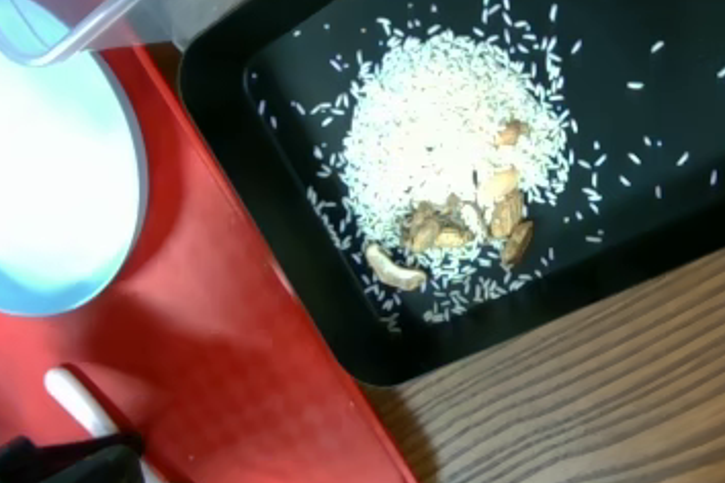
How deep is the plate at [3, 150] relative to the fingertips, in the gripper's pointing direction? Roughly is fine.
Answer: Roughly 29 centimetres.
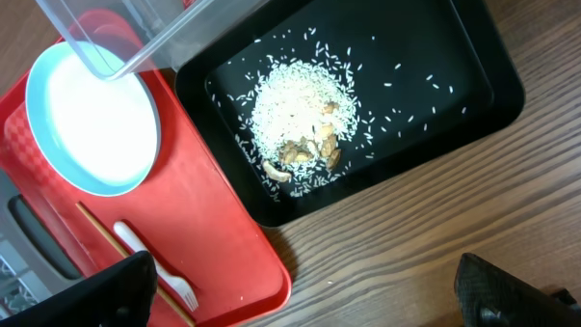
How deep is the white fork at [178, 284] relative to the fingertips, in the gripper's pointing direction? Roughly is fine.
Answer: Roughly 24 centimetres.
